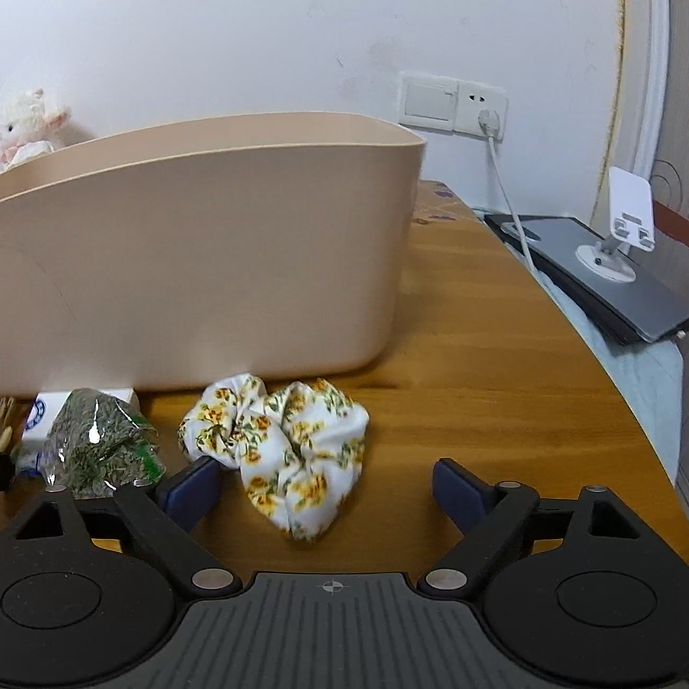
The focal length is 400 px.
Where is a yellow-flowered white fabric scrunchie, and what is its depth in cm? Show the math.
Location: (294, 443)
Opposite edges: (244, 487), (325, 381)
Size in pixels = √((325 − 244)² + (487 − 381)²) = 133 px
Physical size ≈ 5.0 cm
Depth = focal length × physical size / size in pixels = 400 × 5.0 / 133 = 15.0 cm
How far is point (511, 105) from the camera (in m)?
0.47
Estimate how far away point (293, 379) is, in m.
0.20
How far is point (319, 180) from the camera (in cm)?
12.5
